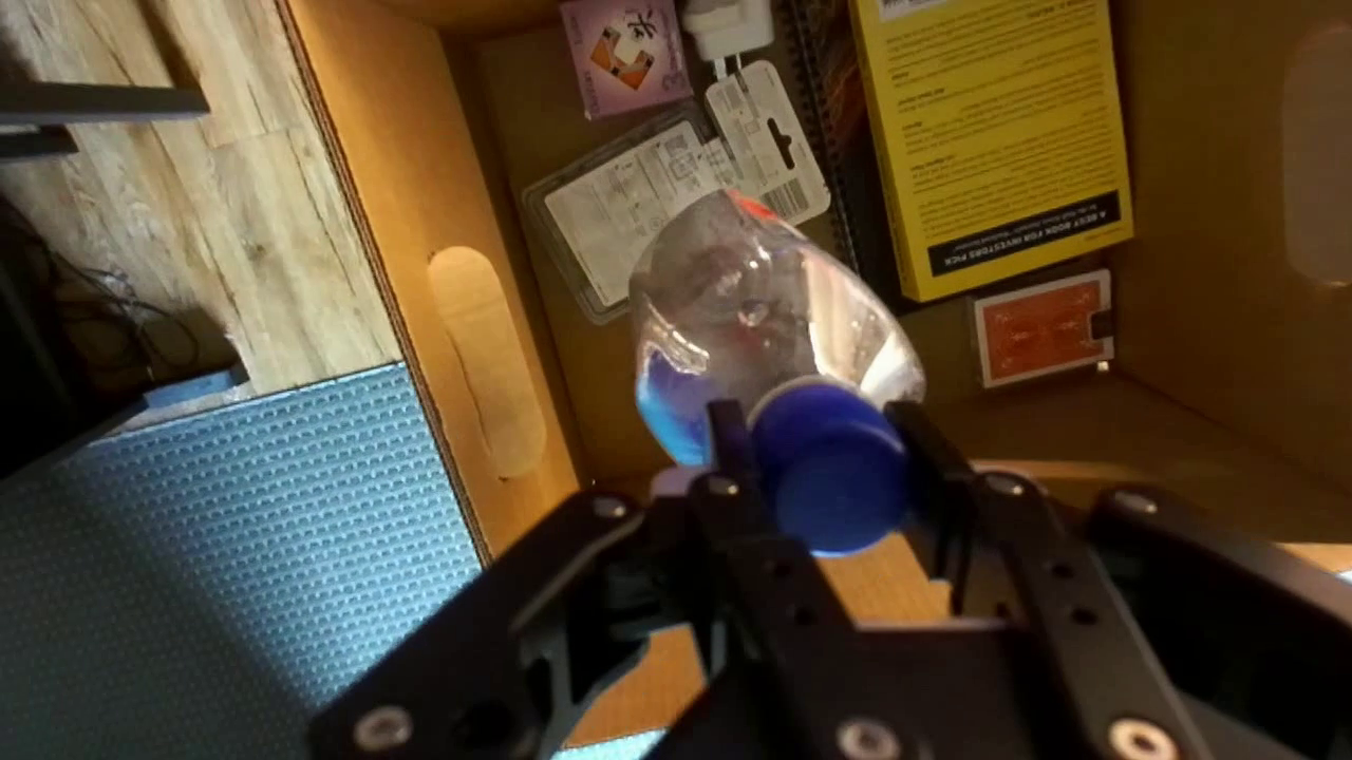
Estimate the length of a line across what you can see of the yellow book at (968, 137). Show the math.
Physical size ≈ 14.4 cm
Edges: (878, 151), (1119, 115)
Apparent size = sqrt((1119 - 878)^2 + (151 - 115)^2) = 244 px
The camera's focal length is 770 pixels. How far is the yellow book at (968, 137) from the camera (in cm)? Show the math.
Depth = focal length * physical size / apparent size = 770 * 14.4 / 244 = 45.4 cm
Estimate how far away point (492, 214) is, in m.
0.448
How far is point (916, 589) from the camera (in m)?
0.377
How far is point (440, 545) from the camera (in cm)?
156.1
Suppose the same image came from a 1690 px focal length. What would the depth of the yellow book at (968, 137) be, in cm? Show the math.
Depth = focal length * physical size / apparent size = 1690 * 14.4 / 244 = 99.7 cm
